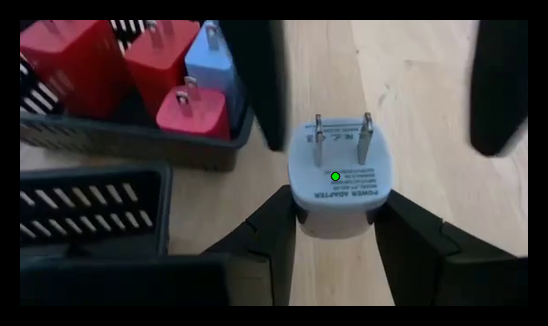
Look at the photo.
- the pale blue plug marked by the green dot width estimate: 3.0 centimeters
